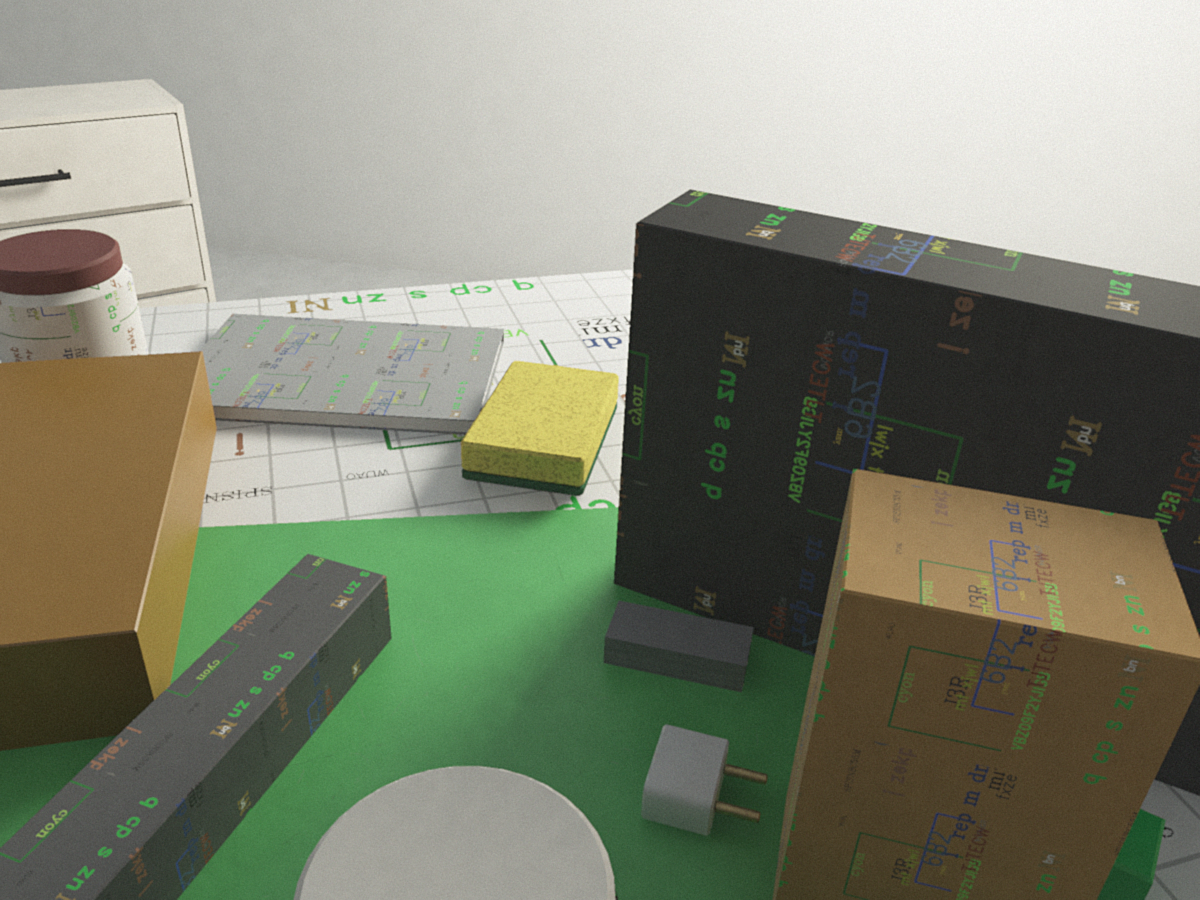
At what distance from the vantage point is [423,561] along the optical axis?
524 mm

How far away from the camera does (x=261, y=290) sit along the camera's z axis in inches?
116.90

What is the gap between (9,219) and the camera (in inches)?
62.43

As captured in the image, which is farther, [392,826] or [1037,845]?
[1037,845]

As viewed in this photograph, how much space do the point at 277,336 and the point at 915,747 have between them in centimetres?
56.4

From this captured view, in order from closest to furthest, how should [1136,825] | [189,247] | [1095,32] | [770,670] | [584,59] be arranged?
[1136,825], [770,670], [189,247], [1095,32], [584,59]

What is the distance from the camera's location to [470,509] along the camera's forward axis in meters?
0.567

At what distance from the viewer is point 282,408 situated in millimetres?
634

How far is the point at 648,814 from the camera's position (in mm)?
387

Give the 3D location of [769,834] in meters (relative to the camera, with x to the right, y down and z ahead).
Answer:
(0.065, 0.148, 0.388)

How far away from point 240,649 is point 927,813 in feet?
0.876

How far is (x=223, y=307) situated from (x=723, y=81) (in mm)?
2180

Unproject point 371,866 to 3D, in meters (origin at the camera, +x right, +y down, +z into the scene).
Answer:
(-0.057, 0.103, 0.249)

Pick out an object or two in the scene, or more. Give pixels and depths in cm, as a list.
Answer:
- sponge (541, 428): 59.6 cm
- book (351, 373): 67.8 cm

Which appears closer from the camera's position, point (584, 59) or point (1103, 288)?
point (1103, 288)

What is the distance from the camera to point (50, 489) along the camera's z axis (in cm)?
47.0

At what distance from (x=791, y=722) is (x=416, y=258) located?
2.862 m

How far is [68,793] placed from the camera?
344 millimetres
